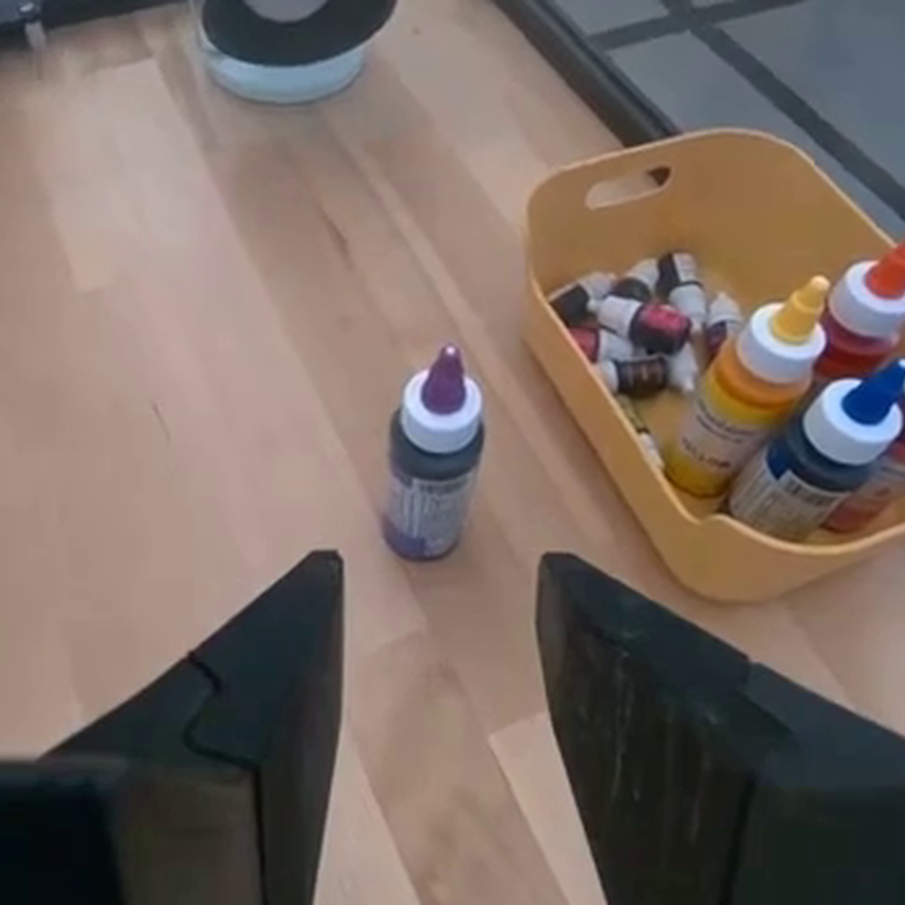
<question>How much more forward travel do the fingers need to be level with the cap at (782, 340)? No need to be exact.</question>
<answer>21 cm</answer>
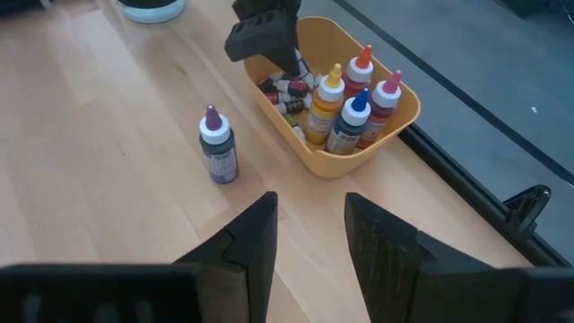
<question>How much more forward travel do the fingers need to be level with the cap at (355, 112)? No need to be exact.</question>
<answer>20 cm</answer>
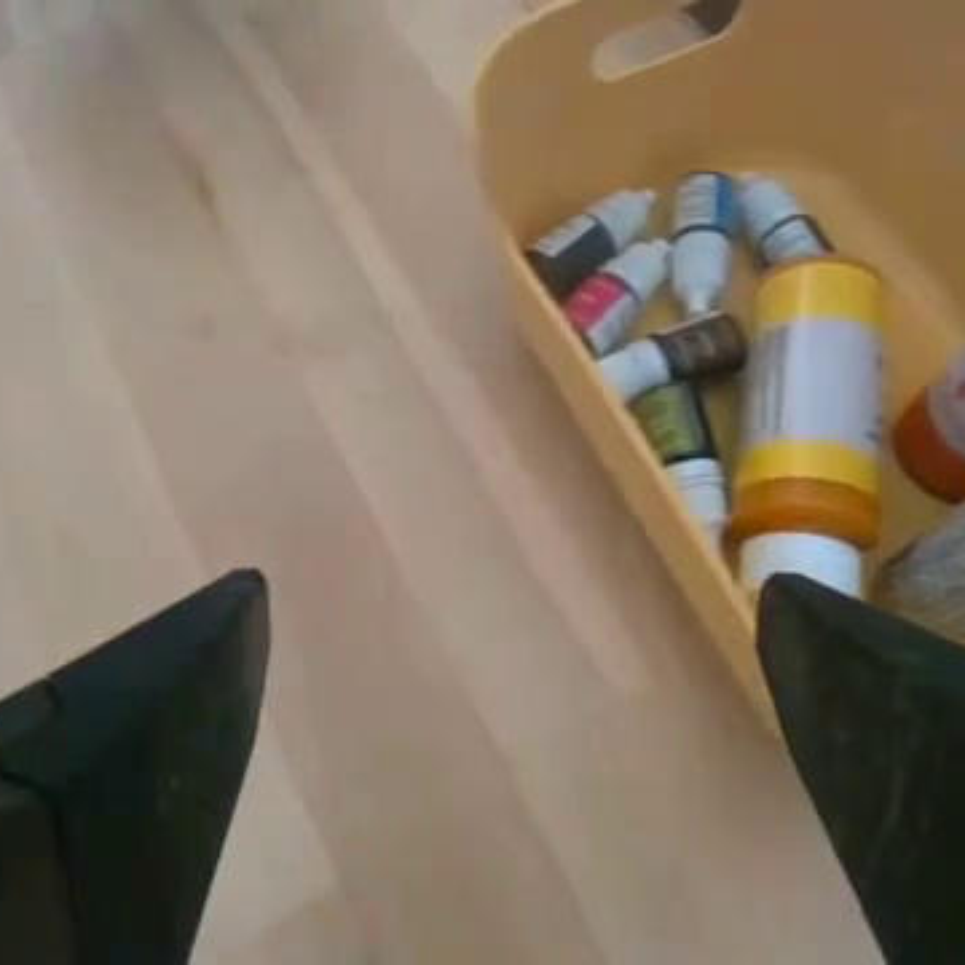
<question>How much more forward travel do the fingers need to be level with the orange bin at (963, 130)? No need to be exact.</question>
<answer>15 cm</answer>
